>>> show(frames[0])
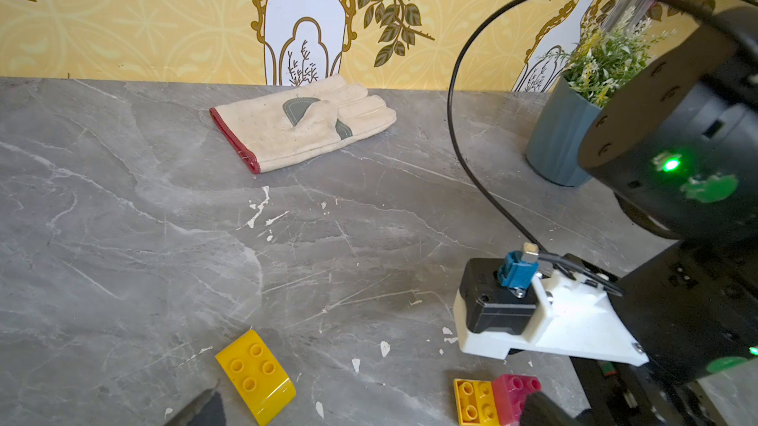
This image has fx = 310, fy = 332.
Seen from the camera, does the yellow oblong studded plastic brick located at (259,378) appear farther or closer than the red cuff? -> closer
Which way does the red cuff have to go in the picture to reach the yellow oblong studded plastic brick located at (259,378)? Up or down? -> down
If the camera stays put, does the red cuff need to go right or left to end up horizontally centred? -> right
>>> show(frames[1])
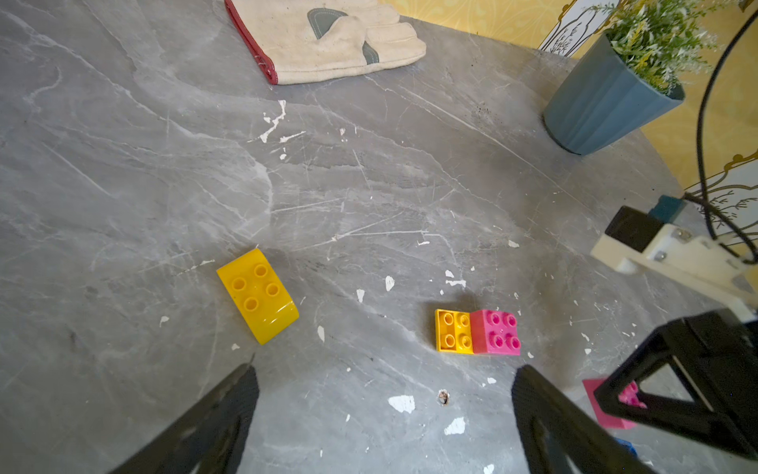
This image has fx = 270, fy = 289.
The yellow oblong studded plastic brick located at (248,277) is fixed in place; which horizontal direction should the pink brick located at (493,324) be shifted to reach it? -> left
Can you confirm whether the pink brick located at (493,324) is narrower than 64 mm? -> Yes
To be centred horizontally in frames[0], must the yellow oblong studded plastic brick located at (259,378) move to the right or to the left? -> right
